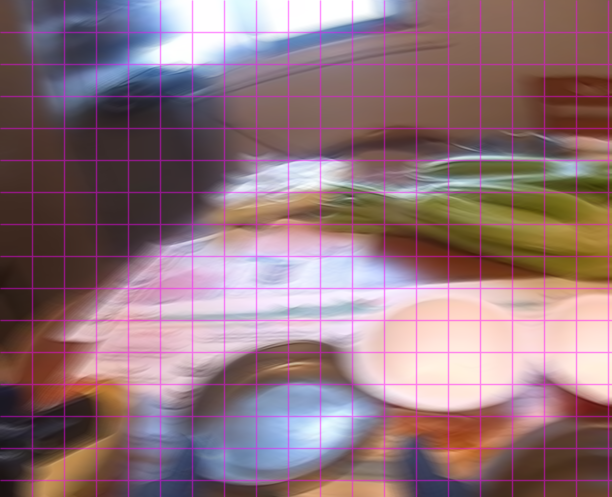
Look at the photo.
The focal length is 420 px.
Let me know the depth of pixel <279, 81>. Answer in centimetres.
136.6 cm
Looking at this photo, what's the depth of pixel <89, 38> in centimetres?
91.4 cm
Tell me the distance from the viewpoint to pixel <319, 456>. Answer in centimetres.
22.7 cm
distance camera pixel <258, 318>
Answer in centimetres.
39.4 cm
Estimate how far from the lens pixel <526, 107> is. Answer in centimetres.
122.8 cm
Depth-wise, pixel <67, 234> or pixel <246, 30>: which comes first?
pixel <67, 234>
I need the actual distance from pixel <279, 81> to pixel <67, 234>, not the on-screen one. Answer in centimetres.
84.1 cm
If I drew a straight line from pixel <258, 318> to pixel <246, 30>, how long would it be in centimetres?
132.3 cm
